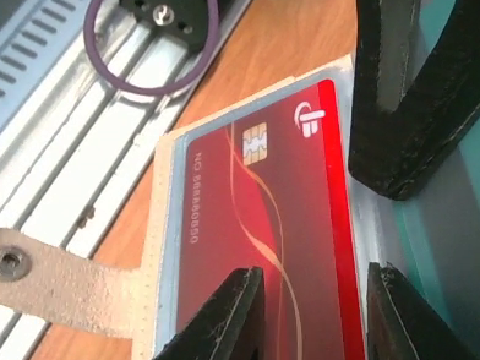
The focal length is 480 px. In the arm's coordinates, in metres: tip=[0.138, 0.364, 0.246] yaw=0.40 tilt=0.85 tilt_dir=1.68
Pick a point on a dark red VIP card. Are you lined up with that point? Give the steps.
Dark red VIP card: at (265, 205)
Going straight down, the gripper lands at: (314, 293)
Offset right in the picture ≈ -0.007 m
Offset up in the picture ≈ 0.020 m
Picture right, in the arm's axes = (cos(yaw), sin(yaw)) = (cos(0.40), sin(0.40)) = (0.921, 0.389)
Picture up, in the arm's axes = (-sin(yaw), cos(yaw)) = (-0.389, 0.921)
Move = offset right × picture right + offset up × picture up = -0.007 × (0.921, 0.389) + 0.020 × (-0.389, 0.921) = (-0.014, 0.016) m
Goal = tip + move = (0.138, 0.364) + (-0.014, 0.016) = (0.124, 0.380) m
Distance to move = √((-0.014)² + 0.016²) = 0.021 m
Lined up (within 0.02 m)? 0.021 ≥ 0.02, so no
